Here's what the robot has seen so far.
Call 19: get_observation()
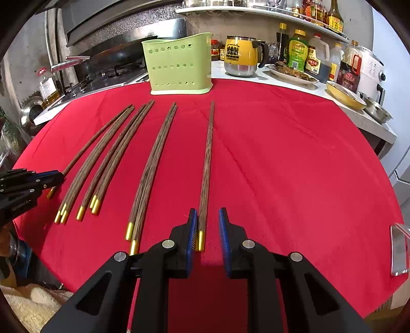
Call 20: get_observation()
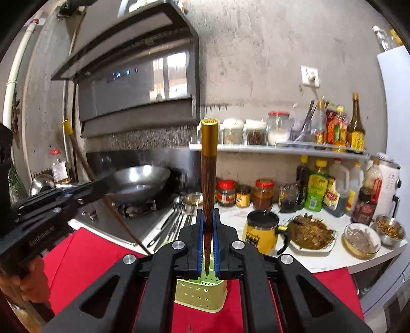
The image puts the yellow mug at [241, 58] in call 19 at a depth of 34.8 cm.
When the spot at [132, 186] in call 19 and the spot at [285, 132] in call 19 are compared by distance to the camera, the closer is the spot at [132, 186] in call 19.
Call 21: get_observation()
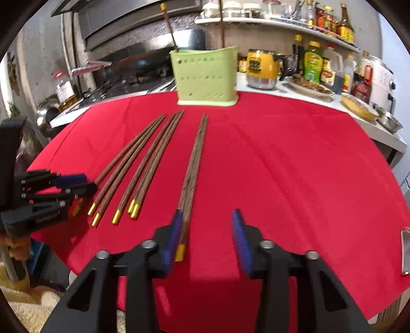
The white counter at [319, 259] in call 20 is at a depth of 34.2 cm.
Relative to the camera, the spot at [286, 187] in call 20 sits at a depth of 62.2 cm.
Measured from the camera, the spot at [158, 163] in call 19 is 17.6 cm away.
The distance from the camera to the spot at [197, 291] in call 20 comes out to 22.6 cm.
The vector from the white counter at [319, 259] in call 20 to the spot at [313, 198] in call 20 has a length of 32.3 cm.
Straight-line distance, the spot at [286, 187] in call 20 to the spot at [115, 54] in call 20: 106.8 cm.
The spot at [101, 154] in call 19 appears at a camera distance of 19.4 cm.
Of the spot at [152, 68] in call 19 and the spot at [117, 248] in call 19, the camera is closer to the spot at [117, 248] in call 19.
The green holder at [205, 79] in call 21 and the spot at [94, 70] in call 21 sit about 56.2 cm from each other.
